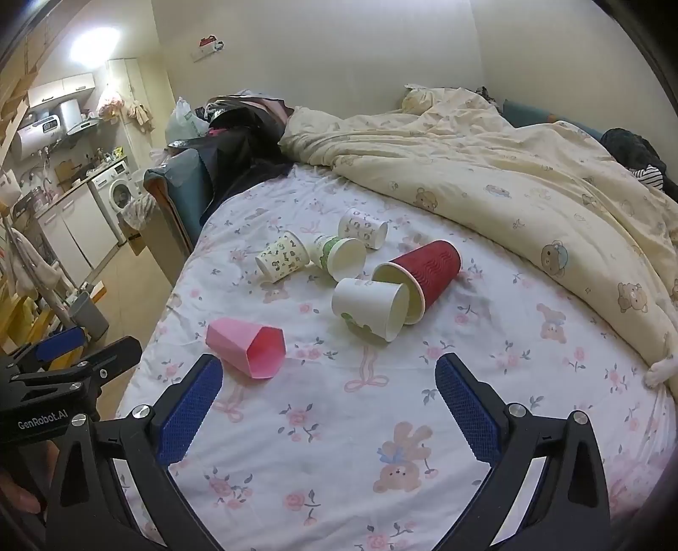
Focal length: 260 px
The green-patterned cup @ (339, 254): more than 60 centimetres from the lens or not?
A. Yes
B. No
B. No
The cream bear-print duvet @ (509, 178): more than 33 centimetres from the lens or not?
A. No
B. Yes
B. Yes
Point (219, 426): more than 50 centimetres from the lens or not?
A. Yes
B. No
B. No
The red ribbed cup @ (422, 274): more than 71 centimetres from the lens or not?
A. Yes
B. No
B. No
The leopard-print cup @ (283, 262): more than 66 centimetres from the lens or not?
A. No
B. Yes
A. No
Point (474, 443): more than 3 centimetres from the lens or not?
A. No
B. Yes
B. Yes
